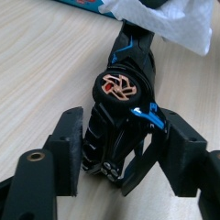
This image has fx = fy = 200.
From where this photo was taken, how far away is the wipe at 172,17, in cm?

12.9 centimetres

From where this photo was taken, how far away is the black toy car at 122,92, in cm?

8.8 centimetres

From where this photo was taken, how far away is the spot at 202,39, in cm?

13.5 centimetres

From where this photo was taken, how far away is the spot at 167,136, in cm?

8.2 centimetres

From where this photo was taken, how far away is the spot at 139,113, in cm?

8.5 centimetres

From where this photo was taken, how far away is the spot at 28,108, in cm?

16.0 centimetres

